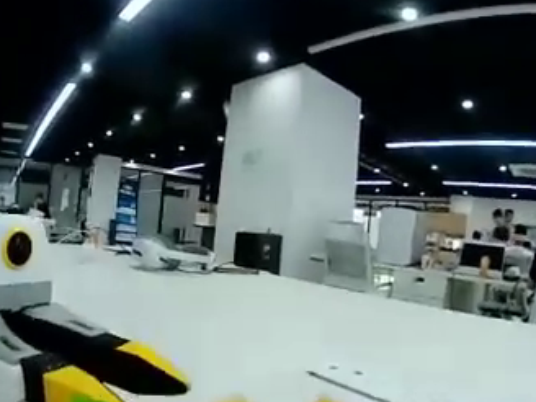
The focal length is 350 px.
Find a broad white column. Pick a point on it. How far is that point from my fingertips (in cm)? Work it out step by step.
Where the fingertips would meet: pixel (302, 377), depth ≈ 12.8 cm
Broad white column: pixel (293, 128), depth ≈ 295.1 cm
Ahead = object depth - fingertip depth = 295.1 - 12.8 = 282.3 cm
Right of the fingertips ≈ 16.3 cm
Down from the fingertips ≈ -101.8 cm
Total distance = sqrt(ahead^2 + right^2 + down^2) = sqrt(282.3^2 + 16.3^2 + (-101.8)^2) = 300.5 cm
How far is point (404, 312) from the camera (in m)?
0.780
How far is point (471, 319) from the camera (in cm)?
72.2
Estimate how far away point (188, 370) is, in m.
0.371
